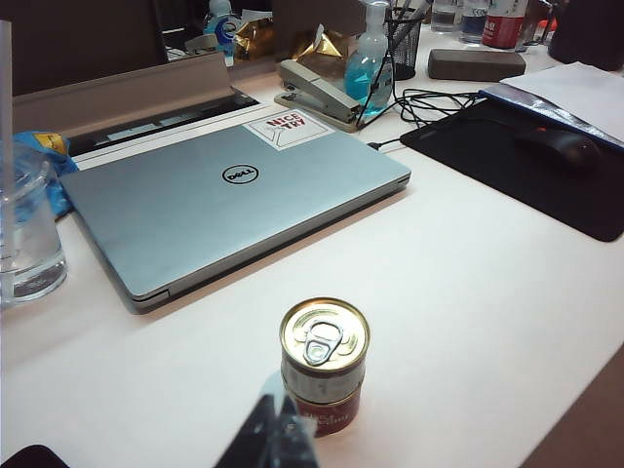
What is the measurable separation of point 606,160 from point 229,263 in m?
0.486

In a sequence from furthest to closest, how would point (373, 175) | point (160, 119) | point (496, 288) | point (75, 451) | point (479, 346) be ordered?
point (160, 119), point (373, 175), point (496, 288), point (479, 346), point (75, 451)

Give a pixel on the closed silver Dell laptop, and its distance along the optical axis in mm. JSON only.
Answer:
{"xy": [230, 201], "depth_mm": 445}

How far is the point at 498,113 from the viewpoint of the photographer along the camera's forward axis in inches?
25.98

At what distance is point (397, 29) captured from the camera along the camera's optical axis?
73.8cm

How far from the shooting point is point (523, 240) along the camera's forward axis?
0.441 meters

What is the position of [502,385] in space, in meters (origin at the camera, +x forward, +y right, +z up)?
(0.315, 0.129, -0.107)

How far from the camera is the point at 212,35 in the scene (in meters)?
0.815

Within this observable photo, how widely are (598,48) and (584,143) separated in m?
0.421

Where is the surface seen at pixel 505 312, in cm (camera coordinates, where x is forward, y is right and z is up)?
(36.8, 15.3, -6.4)

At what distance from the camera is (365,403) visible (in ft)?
0.993

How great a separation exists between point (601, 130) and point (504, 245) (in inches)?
11.37

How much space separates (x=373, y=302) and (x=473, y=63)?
0.555 meters

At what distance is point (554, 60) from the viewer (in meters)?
0.881

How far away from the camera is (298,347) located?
10.01 inches

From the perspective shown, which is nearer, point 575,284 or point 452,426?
point 452,426

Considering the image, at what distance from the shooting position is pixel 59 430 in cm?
28.4

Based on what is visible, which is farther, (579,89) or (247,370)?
(579,89)
